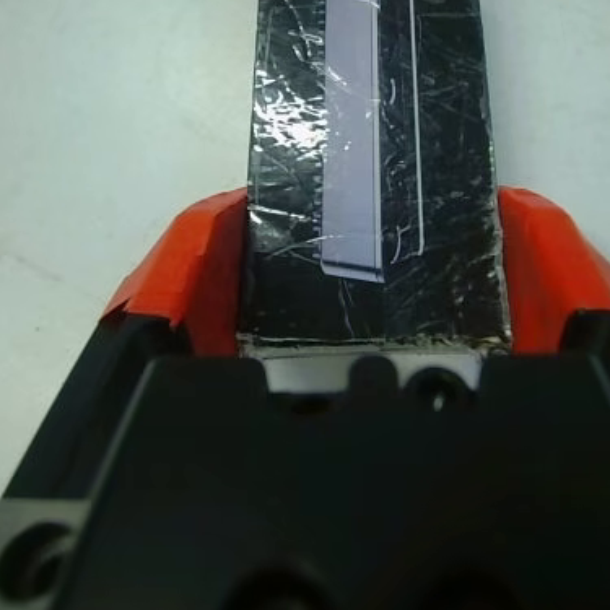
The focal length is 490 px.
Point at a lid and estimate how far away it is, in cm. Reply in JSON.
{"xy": [373, 85], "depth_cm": 11.8}
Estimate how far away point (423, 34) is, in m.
0.121
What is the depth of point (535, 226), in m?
0.097
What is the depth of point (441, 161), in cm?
11.3
